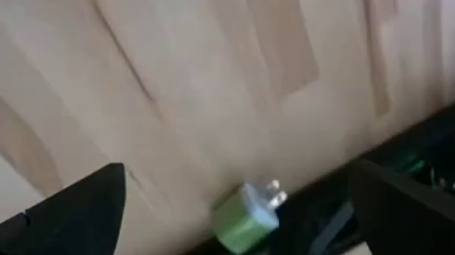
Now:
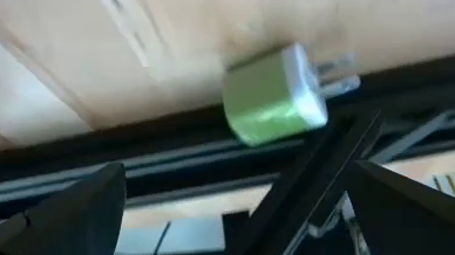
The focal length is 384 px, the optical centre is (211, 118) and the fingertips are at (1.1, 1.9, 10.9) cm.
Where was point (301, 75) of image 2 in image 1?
[254, 201]
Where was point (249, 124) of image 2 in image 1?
[232, 238]
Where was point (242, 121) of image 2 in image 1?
[227, 237]
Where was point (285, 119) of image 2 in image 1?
[252, 229]
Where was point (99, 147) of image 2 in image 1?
out of view
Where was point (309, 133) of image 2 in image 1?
[271, 238]
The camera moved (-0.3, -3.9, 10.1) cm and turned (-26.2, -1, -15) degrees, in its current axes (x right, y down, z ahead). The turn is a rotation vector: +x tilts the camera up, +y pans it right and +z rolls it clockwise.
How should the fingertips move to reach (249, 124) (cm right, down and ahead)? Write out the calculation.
In image 1: (232, 238)
Lens distortion: small
Corrected for the turn = (232, 238) rotated by (26.2, 1, 15) degrees = (230, 62)
Shift in y = 62 − 124 = -62 px
Pixels from centre = 62 − 118 = -56 px
Depth = (focal length × move down − pixels from centre × move ahead) ÷ shift = (384 × (-3.9) − (-56) × 10.1) ÷ (-62) = (-1497.6 − (-565.6)) ÷ (-62) = -932 ÷ (-62) = 15.0 cm
Right of the camera = (x − centre x) × depth ÷ focal length = (249 − 211) × 15.0 ÷ 384 = 1.5 cm
Down from the camera = (y − centre y) × depth ÷ focal length = (124 − 118) × 15.0 ÷ 384 = 0.2 cm
Offset = (right, down, depth) − fingertips = (1.5, 0.2, 15.0) − (1.1, 1.9, 10.9) = (0.4, -1.7, 4.1) cm
Would closing now pinch that exact spot? no
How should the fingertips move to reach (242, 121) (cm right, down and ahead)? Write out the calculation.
In image 1: (227, 237)
Lens distortion: small
Corrected for the turn = (227, 237) rotated by (26.2, 1, 15) degrees = (226, 60)
Shift in y = 60 − 121 = -61 px
Pixels from centre = 60 − 118 = -58 px
Depth = (focal length × move down − pixels from centre × move ahead) ÷ shift = (384 × (-3.9) − (-58) × 10.1) ÷ (-61) = (-1497.6 − (-585.8)) ÷ (-61) = -911.8 ÷ (-61) = 14.9 cm
Right of the camera = (x − centre x) × depth ÷ focal length = (242 − 211) × 14.9 ÷ 384 = 1.2 cm
Down from the camera = (y − centre y) × depth ÷ focal length = (121 − 118) × 14.9 ÷ 384 = 0.1 cm
Offset = (right, down, depth) − fingertips = (1.2, 0.1, 14.9) − (1.1, 1.9, 10.9) = (0.1, -1.8, 4.0) cm
Would closing now pinch that exact spot? no
